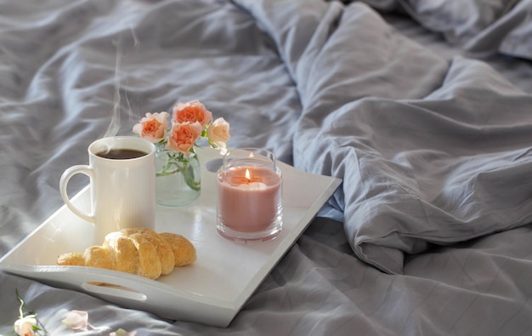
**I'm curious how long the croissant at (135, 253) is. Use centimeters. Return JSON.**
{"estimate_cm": 14}

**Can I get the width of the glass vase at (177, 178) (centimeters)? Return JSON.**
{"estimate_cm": 5}

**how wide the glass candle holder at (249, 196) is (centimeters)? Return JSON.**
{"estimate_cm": 7}

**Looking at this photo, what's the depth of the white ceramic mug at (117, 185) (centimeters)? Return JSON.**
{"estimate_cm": 120}

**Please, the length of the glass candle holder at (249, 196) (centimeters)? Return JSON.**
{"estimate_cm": 10}

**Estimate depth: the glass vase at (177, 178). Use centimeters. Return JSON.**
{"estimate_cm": 134}

